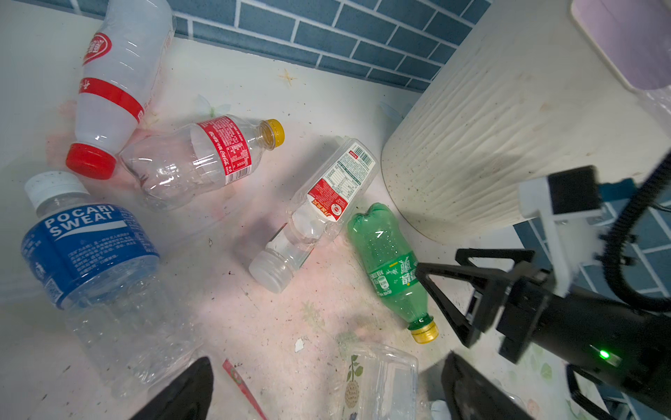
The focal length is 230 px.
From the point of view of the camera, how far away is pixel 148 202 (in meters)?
0.218

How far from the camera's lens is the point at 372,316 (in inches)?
11.52

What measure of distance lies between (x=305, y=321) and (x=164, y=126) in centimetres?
25.9

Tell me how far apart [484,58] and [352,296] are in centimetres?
27.9

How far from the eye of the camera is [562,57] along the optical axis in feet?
0.627

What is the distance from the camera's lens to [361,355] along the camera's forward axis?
0.775 ft

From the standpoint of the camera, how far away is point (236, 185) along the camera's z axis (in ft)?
0.911

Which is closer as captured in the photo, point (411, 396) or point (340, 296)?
point (411, 396)

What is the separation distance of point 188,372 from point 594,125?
0.319 metres

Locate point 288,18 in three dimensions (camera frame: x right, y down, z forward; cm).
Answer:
(-6.2, -30.2, 36.6)

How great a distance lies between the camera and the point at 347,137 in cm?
39.1

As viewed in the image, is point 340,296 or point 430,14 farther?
point 430,14

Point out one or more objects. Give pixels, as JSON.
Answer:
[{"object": "crushed clear bottle", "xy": [381, 382]}]

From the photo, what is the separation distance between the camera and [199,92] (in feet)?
0.987

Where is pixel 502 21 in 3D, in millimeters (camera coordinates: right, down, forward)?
(167, -182, 225)

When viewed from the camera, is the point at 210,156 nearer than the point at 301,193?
Yes

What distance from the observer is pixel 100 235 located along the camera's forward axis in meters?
0.159
